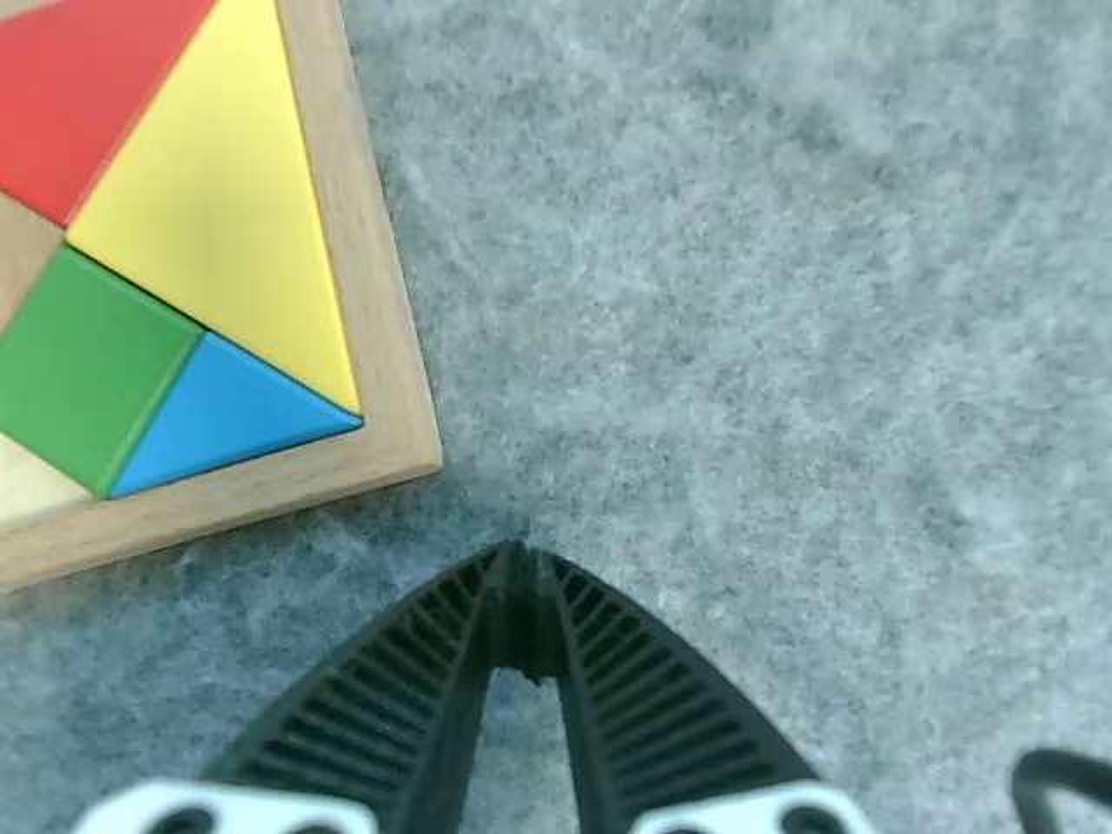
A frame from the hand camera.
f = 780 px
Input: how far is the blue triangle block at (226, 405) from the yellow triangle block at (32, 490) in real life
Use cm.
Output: ~4.1 cm.
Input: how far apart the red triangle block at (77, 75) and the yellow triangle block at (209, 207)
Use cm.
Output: ~4.1 cm.
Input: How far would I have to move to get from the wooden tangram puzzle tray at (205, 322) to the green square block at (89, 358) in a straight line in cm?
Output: ~2.3 cm.
